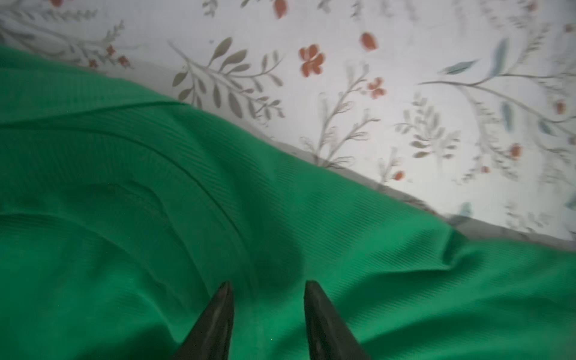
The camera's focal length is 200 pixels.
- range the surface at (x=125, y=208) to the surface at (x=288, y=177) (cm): 8
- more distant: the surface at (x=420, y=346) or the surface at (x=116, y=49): surface at (x=420, y=346)
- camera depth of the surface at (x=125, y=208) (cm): 10
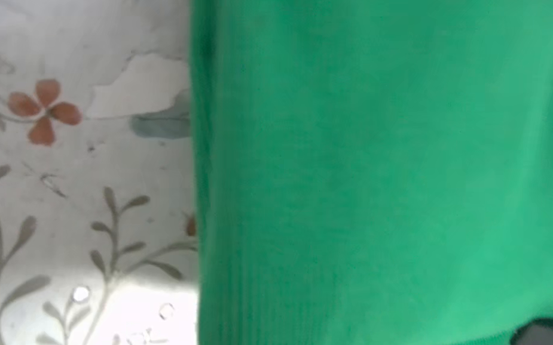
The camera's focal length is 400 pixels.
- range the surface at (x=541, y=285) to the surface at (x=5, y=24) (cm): 20
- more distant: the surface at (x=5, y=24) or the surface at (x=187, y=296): surface at (x=187, y=296)
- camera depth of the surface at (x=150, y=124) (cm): 11
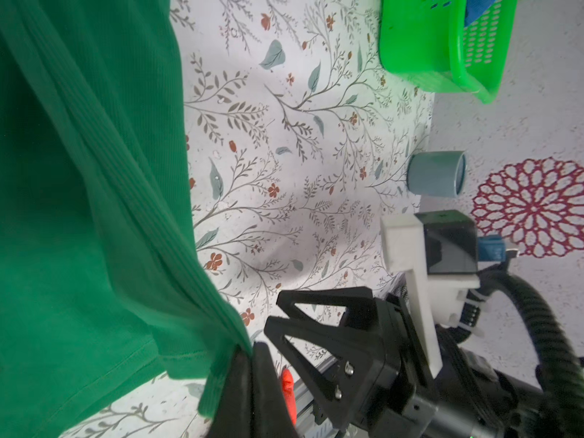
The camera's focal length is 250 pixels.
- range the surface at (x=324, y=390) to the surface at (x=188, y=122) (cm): 21
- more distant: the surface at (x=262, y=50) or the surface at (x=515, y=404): surface at (x=262, y=50)
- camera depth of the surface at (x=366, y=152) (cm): 37
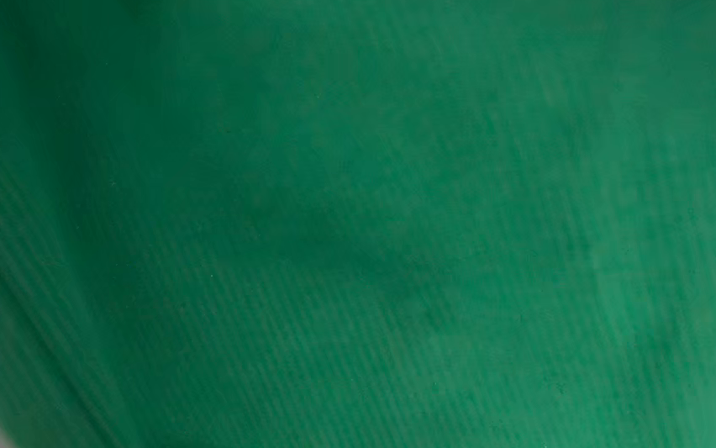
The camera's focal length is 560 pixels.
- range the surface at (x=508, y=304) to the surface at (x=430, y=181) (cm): 2
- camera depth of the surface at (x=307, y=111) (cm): 8
